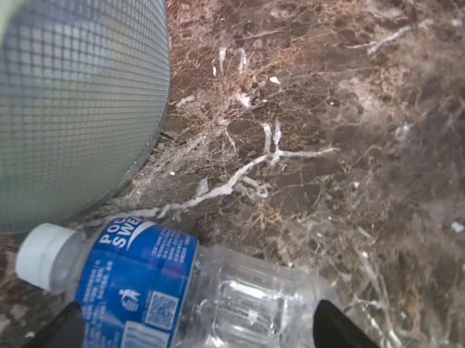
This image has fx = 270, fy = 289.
The horizontal offset in the image from the tool tip to the white cap at column 37, row 252 is 8 cm to the left.
Measured at the fingertips, my distance to the blue-labelled bottle at column 205, row 313 is 9 cm.
The approach depth from the fingertips to the white cap at column 37, row 252 is about 4 cm.
